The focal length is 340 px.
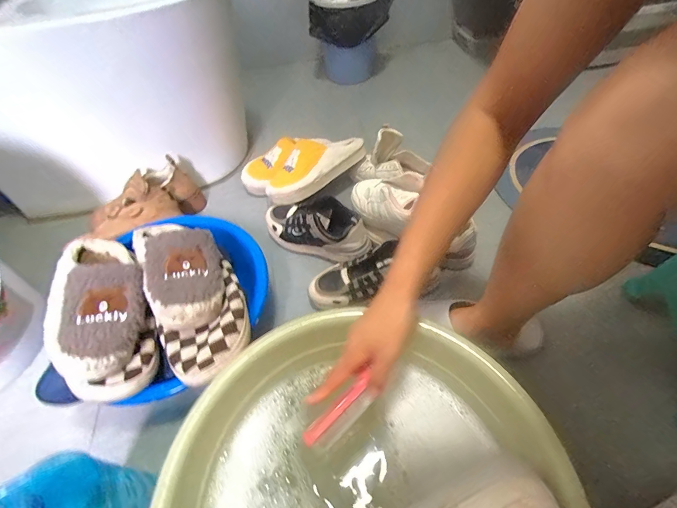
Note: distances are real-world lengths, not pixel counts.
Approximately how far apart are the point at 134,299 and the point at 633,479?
717 millimetres

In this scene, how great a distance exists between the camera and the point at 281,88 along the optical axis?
1.167 m

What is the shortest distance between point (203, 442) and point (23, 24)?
2.364 ft

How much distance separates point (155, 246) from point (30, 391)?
13.38 inches

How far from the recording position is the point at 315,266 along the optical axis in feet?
2.294

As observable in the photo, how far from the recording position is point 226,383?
0.414m

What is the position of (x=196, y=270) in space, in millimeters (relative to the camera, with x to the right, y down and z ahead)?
(-209, 23, 505)

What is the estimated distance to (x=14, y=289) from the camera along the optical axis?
0.614 metres

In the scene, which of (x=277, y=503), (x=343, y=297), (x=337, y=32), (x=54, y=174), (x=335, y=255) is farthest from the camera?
(x=337, y=32)

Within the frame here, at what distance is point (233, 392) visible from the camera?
42.1 centimetres

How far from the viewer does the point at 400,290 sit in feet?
1.160

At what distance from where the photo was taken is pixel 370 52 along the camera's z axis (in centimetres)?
107.3

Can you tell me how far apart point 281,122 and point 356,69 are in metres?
0.309

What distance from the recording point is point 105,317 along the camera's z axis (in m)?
0.460

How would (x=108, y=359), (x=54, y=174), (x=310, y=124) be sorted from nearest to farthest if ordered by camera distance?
(x=108, y=359), (x=54, y=174), (x=310, y=124)

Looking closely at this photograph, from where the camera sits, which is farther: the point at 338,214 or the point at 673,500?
the point at 338,214

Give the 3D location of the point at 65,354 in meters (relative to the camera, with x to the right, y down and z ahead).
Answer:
(-0.336, 0.124, 0.424)

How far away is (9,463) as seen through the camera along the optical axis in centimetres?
52.7

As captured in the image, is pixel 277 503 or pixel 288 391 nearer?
pixel 277 503

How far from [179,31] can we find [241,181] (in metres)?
0.337

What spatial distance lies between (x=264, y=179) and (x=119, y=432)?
0.547m

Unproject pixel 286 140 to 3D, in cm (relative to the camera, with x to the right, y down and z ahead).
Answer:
(-12.3, -27.0, 81.5)

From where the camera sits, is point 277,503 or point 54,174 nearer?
point 277,503
